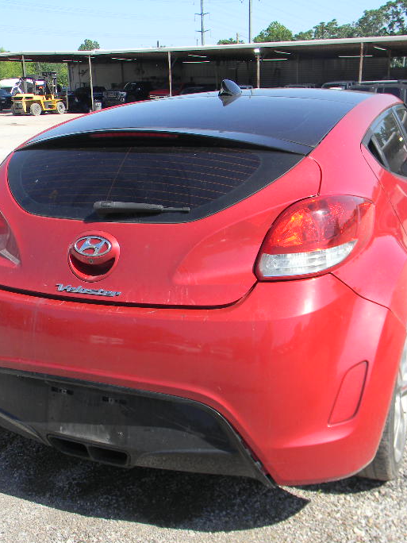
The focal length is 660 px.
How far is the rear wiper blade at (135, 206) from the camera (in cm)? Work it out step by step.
Edge pixels: (93, 206), (188, 207)
Real size: about 28.9 cm
Apparent size = sqrt((188 - 93)^2 + (207 - 206)^2) = 95 px
Distance from the camera = focal length * real size / apparent size = 660 * 28.9 / 95 = 200.8 cm
